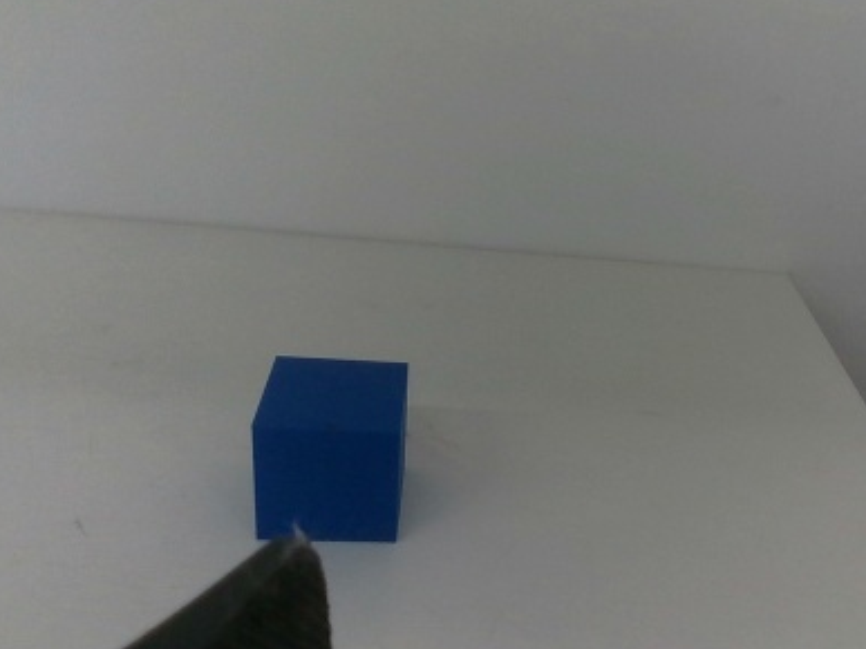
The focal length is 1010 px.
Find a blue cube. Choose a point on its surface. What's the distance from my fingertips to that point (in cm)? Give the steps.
Where the fingertips would meet: at (633, 613), depth ≈ 11.9 cm
Blue cube: at (330, 421), depth ≈ 36.3 cm
Ahead = object depth − fingertip depth = 36.3 − 11.9 = 24.4 cm
Right of the fingertips ≈ -9.4 cm
Down from the fingertips ≈ -0.3 cm
Distance = √(ahead² + right² + down²) = √(24.4² + (-9.4)² + (-0.3)²) = 26.1 cm
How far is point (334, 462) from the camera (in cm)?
36.6
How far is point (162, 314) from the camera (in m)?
0.531
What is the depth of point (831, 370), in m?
0.567
